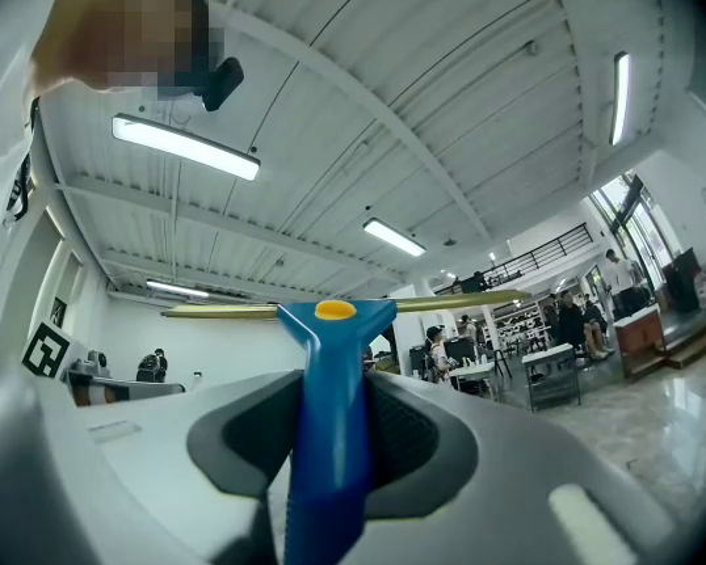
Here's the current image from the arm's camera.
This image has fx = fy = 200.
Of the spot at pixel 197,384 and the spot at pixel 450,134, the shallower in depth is the spot at pixel 450,134.
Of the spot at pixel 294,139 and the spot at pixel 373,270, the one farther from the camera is the spot at pixel 373,270.
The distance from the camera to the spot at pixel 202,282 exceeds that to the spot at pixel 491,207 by 56 centimeters.
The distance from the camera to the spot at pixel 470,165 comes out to 186 centimeters.
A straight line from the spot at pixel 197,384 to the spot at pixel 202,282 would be 257 centimeters long.
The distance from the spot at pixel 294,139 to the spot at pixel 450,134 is 142 centimeters.
